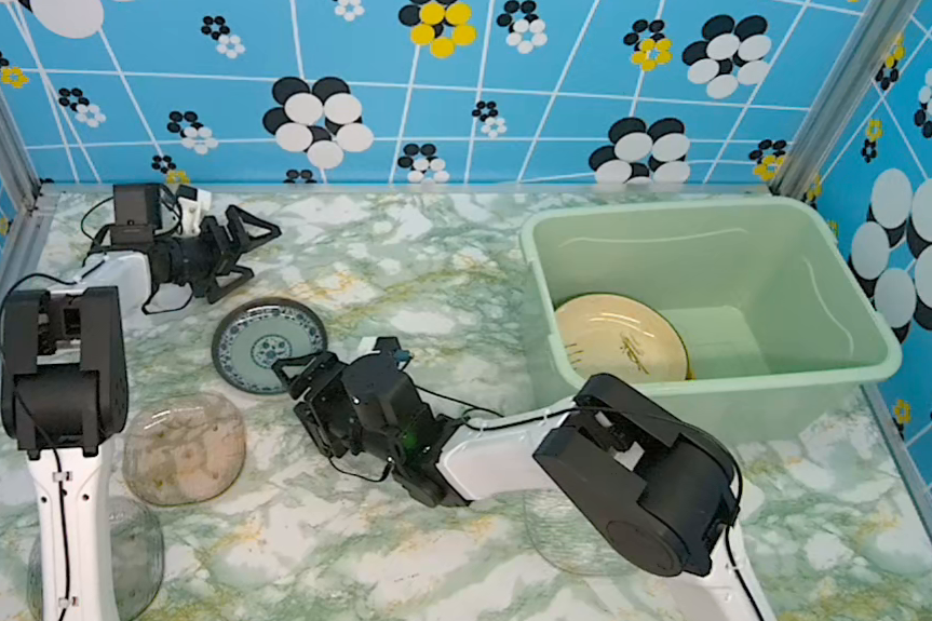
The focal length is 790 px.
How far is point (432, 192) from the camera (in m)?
1.244
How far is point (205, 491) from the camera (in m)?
0.921
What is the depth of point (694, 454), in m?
0.580
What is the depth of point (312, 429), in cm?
90.0
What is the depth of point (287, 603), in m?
0.846
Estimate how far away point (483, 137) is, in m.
1.206
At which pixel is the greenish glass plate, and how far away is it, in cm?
(136, 552), 87.9 cm
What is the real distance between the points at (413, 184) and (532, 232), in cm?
38.4
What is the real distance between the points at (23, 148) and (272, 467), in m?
0.639
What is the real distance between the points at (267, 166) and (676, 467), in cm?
81.3
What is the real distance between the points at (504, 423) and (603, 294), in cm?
38.0
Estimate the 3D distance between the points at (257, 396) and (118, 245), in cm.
25.2
